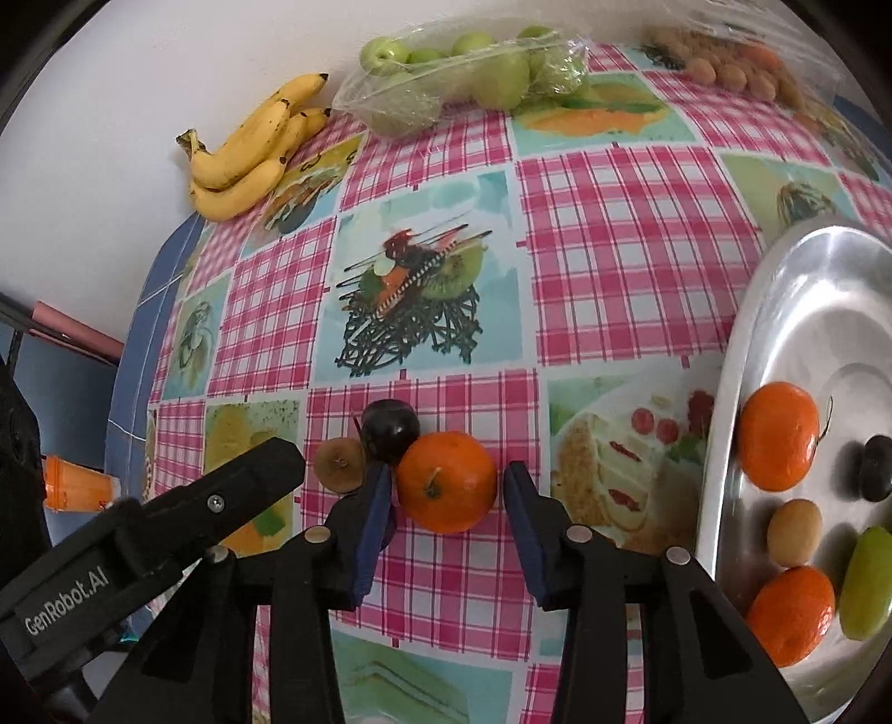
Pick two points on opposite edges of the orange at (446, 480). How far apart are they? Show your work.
Real size ≈ 3.7 cm
Opposite edges: (446, 431), (446, 533)
Size in pixels = 533 - 431 = 102 px
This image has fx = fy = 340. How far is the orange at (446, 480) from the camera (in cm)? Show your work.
Depth = focal length × real size / size in pixels = 340 × 3.7 / 102 = 12.3 cm
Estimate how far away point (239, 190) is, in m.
0.271
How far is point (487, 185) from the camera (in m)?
0.169
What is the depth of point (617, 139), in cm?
14.2
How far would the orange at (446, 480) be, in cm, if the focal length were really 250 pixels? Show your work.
Depth = focal length × real size / size in pixels = 250 × 3.7 / 102 = 9.1 cm
